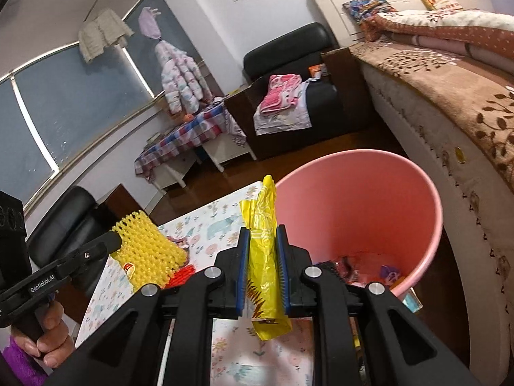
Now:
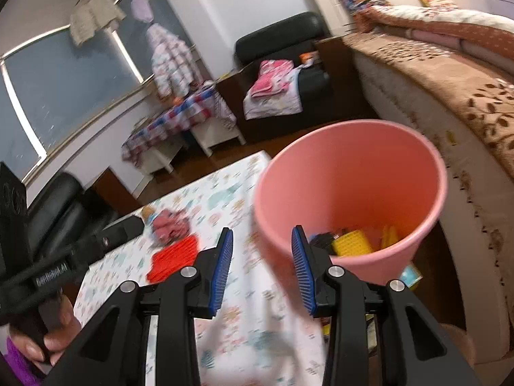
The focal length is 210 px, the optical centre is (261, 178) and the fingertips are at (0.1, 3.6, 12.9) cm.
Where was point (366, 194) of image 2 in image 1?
[366, 225]
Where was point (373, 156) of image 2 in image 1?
[371, 188]
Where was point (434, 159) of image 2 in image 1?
[431, 189]
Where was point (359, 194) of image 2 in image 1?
[359, 224]
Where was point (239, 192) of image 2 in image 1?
[236, 223]
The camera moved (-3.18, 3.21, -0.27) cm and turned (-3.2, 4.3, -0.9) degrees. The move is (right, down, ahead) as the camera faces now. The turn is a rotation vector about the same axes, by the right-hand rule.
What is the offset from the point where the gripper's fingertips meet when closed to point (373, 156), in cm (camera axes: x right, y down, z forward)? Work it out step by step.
In image 1: (371, 188)
Lens distortion: too large to triangulate
Depth by eye ≈ 28.3 cm
Right of the camera ≈ 16.9 cm
Down from the camera ≈ -3.3 cm
From the fingertips = (right, down, depth) - fingertips = (16.9, -3.3, 28.3) - (0.1, 3.6, 12.9) = (16.8, -6.9, 15.4) cm
Between the fingers? no
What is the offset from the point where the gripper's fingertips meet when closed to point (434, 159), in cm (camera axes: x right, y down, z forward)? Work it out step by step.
In image 1: (431, 189)
Lens distortion: too large to triangulate
Depth by eye ≈ 16.5 cm
Right of the camera ≈ 18.3 cm
Down from the camera ≈ -2.1 cm
From the fingertips = (right, down, depth) - fingertips = (18.3, -2.1, 16.5) - (0.1, 3.6, 12.9) = (18.2, -5.7, 3.6) cm
Between the fingers? no
